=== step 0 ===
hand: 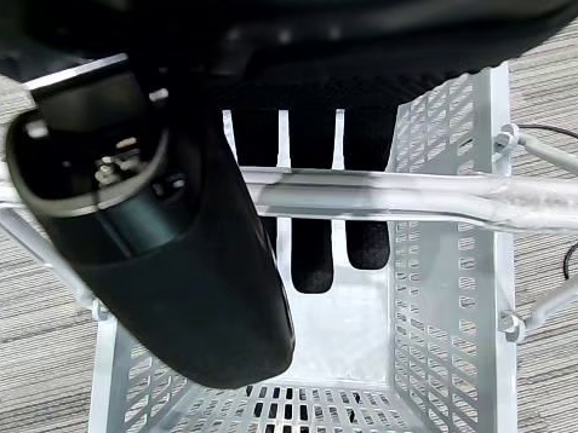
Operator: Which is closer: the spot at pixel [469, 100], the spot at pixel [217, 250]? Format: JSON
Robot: {"value": "spot at pixel [217, 250]"}
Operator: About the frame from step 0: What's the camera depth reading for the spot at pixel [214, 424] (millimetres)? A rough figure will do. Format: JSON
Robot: {"value_mm": 290}
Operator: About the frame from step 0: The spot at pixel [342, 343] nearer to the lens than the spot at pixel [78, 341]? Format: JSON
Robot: {"value": true}
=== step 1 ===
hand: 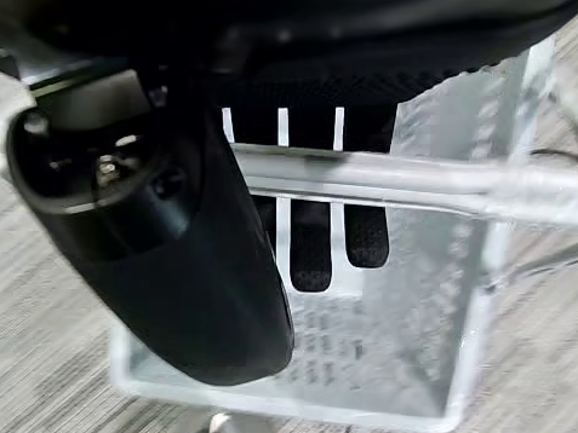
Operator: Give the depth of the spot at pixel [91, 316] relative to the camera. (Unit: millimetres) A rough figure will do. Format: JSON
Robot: {"value_mm": 591}
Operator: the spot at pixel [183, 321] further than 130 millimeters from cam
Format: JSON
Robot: {"value": false}
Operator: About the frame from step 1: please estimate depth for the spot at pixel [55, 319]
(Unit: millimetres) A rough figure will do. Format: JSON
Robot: {"value_mm": 588}
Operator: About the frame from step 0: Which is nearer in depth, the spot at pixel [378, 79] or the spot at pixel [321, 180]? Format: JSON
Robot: {"value": "spot at pixel [378, 79]"}
